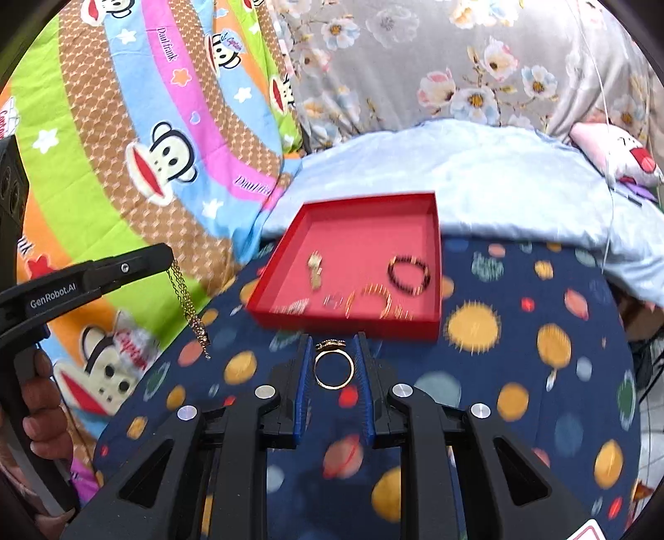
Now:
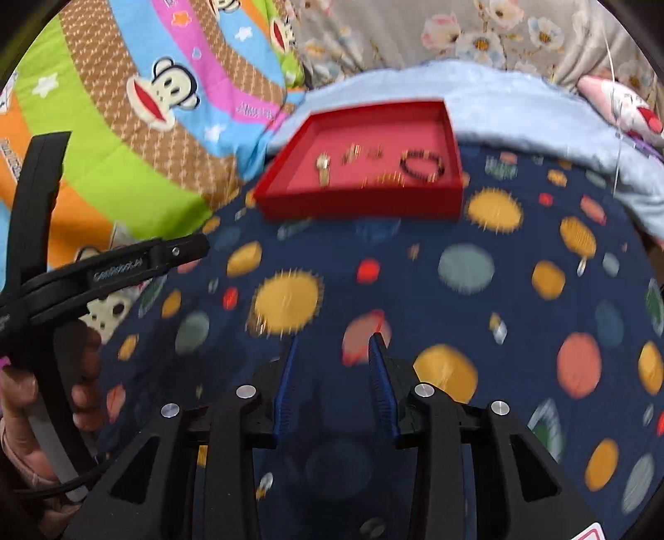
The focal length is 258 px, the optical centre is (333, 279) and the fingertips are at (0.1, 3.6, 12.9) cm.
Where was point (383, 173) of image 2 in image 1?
[370, 285]
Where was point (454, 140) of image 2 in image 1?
[440, 243]
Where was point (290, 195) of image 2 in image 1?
[279, 314]
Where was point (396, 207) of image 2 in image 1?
[379, 332]
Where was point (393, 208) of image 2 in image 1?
[376, 332]
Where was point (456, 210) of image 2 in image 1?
[434, 335]
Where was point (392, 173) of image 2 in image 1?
[378, 285]
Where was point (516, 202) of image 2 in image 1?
[495, 315]
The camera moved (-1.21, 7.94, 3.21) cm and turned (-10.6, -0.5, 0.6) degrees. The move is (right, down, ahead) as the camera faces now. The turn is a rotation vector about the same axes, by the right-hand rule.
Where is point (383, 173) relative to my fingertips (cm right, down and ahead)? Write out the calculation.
Same point in image 1: (370, 285)
Lens distortion: too large to triangulate
Estimated depth ≈ 31.5 cm
Right of the camera ≈ 6.5 cm
Down from the camera ≈ -14.0 cm
Offset = (right, down, depth) − fingertips = (6.5, -14.0, 31.5) − (0.1, 3.6, 12.9) = (6.4, -17.6, 18.6) cm
Would the fingertips close on that exact spot? no
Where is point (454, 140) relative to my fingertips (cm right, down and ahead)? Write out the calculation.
Same point in image 1: (440, 243)
Lens distortion: too large to triangulate
Estimated depth ≈ 23.9 cm
Right of the camera ≈ 13.8 cm
Down from the camera ≈ -15.9 cm
Offset = (right, down, depth) − fingertips = (13.8, -15.9, 23.9) − (0.1, 3.6, 12.9) = (13.7, -19.5, 11.0) cm
Would the fingertips close on that exact spot? no
